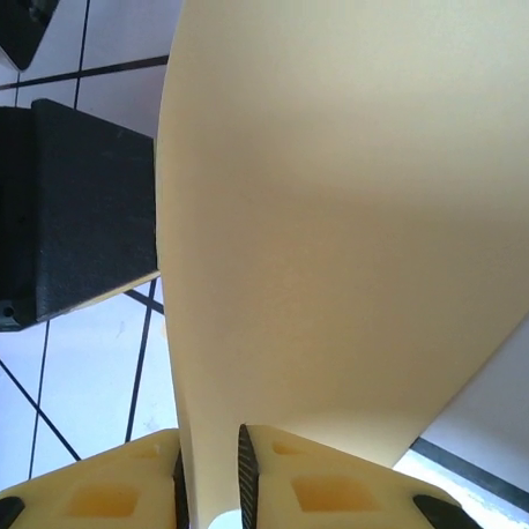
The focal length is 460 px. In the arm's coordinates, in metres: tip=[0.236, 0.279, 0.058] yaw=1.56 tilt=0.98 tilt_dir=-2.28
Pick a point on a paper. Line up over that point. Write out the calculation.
Paper: pixel (357, 231)
Where the gripper would land: (340, 418)
Offset right in the image ≈ 0.008 m
Offset up in the image ≈ 0.049 m
Image right, in the arm's axes = (cos(yaw), sin(yaw)) = (cos(1.56), sin(1.56)) = (0.011, 1.000)
Image up, in the arm's axes = (-sin(yaw), cos(yaw)) = (-1.000, 0.011)
Move = offset right × image right + offset up × image up = 0.008 × (0.011, 1.000) + 0.049 × (-1.000, 0.011) = (-0.049, 0.009) m
Goal = tip + move = (0.236, 0.279) + (-0.049, 0.009) = (0.187, 0.288) m
Length of the move = √((-0.049)² + 0.009²) = 0.050 m
Already lined up (within 0.02 m)? 0.050 ≥ 0.02, so no
